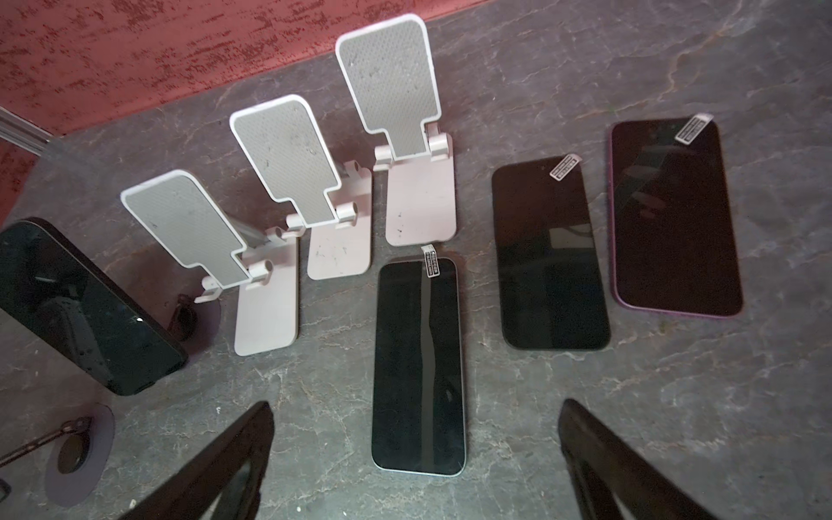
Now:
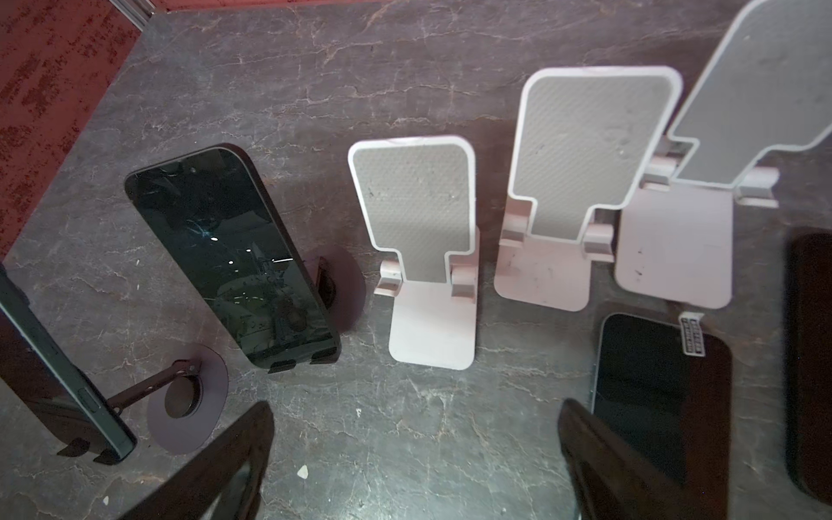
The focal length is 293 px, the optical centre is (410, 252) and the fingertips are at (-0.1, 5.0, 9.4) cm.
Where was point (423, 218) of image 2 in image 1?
[198, 232]
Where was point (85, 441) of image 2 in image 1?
out of view
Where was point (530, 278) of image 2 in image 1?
[331, 260]
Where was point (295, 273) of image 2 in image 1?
[121, 304]
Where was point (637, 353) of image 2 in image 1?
[399, 288]
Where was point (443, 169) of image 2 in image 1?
[184, 193]
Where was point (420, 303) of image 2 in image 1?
[255, 305]
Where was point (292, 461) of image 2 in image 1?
[167, 472]
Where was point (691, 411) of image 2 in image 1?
[436, 317]
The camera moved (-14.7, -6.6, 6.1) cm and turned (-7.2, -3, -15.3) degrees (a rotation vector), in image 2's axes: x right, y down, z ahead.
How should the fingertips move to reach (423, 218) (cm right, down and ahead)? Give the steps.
Same point in image 1: (198, 232)
Lens distortion: small
Without the rotation = (198, 232) rotated by (7.2, 3, 15.3) degrees = (232, 143)
Disparity in x = 232 - 423 = -191 px
Pixels from centre = 232 - 410 = -178 px
Depth = (focal length * move right - pixels from centre * move ahead) / disparity = (293 * (-14.7) - (-178) * 6.1) / (-191) = (-4307.1 - (-1085.8)) / (-191) = -3221.3 / (-191) = 16.9 cm
Right of the camera: about 0.7 cm
Down from the camera: about -1.8 cm
From the fingertips = (right, down, depth) - fingertips = (0.7, -1.8, 16.9) - (-0.1, 5.0, 9.4) = (0.8, -6.8, 7.5) cm
Between the fingers? no
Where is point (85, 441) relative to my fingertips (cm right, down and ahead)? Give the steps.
Same point in image 1: out of view, so can't triangulate
Depth by eye: about 19.2 cm
Right of the camera: about -21.4 cm
Down from the camera: about 11.7 cm
From the fingertips = (right, down, depth) - fingertips = (-21.4, 11.7, 19.2) - (-0.1, 5.0, 9.4) = (-21.3, 6.7, 9.8) cm
Between the fingers? no
